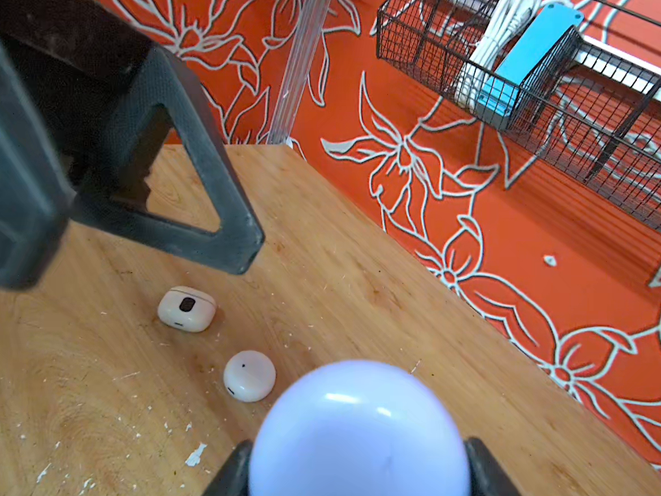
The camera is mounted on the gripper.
Input: Planning a pinch grasp on the earbud at (189, 307): how wide is it?
Output: 5.2 cm
